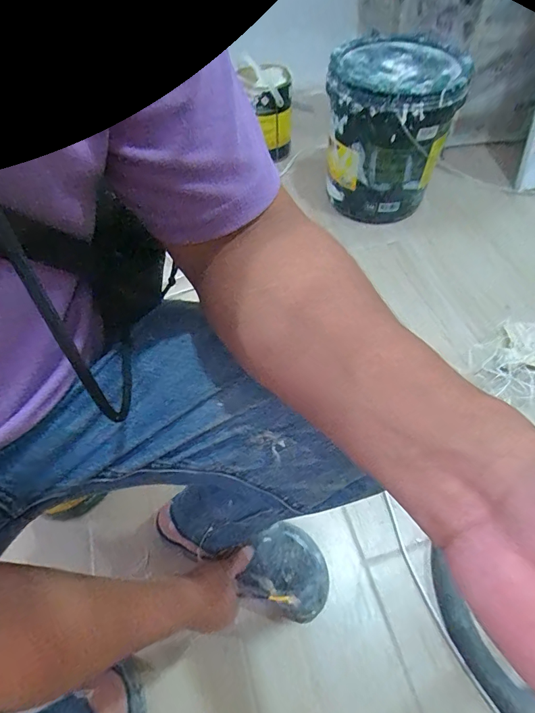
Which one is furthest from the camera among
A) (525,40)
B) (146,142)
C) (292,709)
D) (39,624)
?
(525,40)

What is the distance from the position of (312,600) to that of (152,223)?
1.747ft

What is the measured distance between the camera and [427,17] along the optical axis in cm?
114.9

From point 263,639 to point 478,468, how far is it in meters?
0.57

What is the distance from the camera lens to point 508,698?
54.4cm

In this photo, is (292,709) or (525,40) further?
(525,40)

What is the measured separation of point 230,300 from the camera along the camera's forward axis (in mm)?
277

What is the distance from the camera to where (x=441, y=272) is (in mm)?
1027

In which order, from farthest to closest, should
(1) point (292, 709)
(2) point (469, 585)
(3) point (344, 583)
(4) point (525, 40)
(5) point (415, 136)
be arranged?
1. (4) point (525, 40)
2. (5) point (415, 136)
3. (3) point (344, 583)
4. (1) point (292, 709)
5. (2) point (469, 585)

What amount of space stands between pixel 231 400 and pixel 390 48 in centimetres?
104.2

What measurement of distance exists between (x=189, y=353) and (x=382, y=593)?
1.676 feet

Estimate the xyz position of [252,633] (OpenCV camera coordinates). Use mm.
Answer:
(-21, 389, 593)

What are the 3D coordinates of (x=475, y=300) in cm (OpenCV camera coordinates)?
(47.4, -12.8, 97.1)

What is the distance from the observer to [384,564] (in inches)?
25.70

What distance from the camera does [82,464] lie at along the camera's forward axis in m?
0.34

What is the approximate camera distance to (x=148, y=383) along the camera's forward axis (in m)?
0.35

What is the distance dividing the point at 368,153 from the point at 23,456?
92.1cm

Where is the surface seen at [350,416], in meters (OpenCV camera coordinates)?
(0.040, 0.028, 0.202)

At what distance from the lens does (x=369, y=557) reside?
2.172 feet

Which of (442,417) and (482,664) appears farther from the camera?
(482,664)

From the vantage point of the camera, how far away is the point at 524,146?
3.622 ft

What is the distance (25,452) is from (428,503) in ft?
0.98

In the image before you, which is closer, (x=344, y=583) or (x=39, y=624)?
(x=39, y=624)
